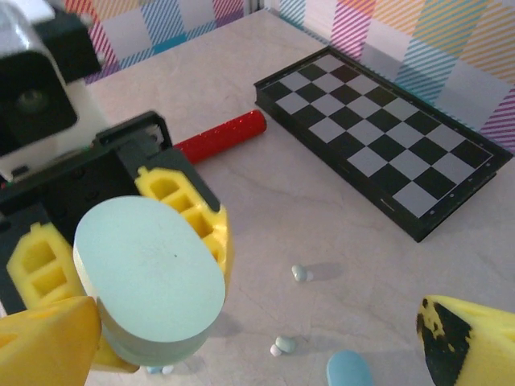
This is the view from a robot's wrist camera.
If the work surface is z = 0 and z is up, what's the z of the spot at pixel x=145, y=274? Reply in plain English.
Measured up from the work surface, the spot at pixel x=145, y=274 is at 28.9 cm.
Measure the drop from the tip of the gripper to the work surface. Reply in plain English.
The tool tip's height over the work surface is 28.8 cm.
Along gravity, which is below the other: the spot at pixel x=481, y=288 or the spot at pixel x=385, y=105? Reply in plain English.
The one that's lower is the spot at pixel x=481, y=288.
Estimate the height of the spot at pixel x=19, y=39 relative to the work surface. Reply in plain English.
Measured up from the work surface, the spot at pixel x=19, y=39 is at 33.8 cm.
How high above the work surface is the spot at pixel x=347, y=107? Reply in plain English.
Relative to the work surface, the height of the spot at pixel x=347, y=107 is 4.1 cm.
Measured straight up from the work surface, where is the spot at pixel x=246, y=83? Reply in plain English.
Relative to the work surface, the height of the spot at pixel x=246, y=83 is 0.0 cm.
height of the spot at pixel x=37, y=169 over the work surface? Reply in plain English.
Relative to the work surface, the height of the spot at pixel x=37, y=169 is 27.8 cm.
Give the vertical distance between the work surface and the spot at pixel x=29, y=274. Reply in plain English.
The spot at pixel x=29, y=274 is 27.9 cm above the work surface.
